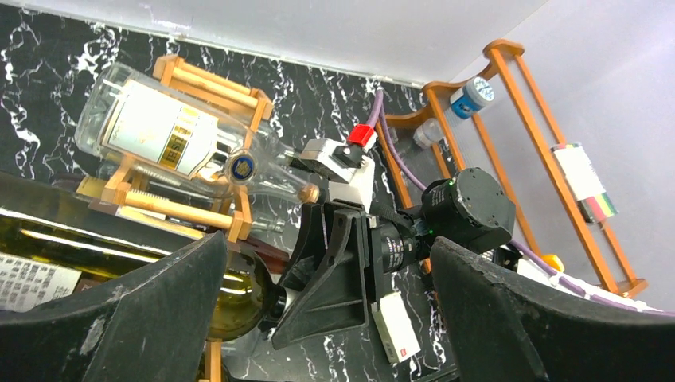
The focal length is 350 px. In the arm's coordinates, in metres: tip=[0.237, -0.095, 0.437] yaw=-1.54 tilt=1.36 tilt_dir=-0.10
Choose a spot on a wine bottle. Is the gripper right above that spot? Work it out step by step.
Wine bottle: pixel (146, 122)
Where the gripper would land: (236, 284)
Gap right in the image: about -0.086 m
Gap up in the image: about 0.134 m
Image right, in the arm's axes = (cos(yaw), sin(yaw)) = (cos(-1.54), sin(-1.54)) = (0.031, -1.000)
Image up, in the arm's axes = (-sin(yaw), cos(yaw)) = (1.000, 0.031)
Move = gap right * image right + gap up * image up = -0.086 * (0.031, -1.000) + 0.134 * (1.000, 0.031) = (0.131, 0.090) m
Target = tip + move = (0.237, -0.095) + (0.131, 0.090) = (0.368, -0.005) m
Length of the move = sqrt(0.131^2 + 0.090^2) = 0.159 m
Lined up (within 0.02 m)? 0.159 >= 0.02, so no
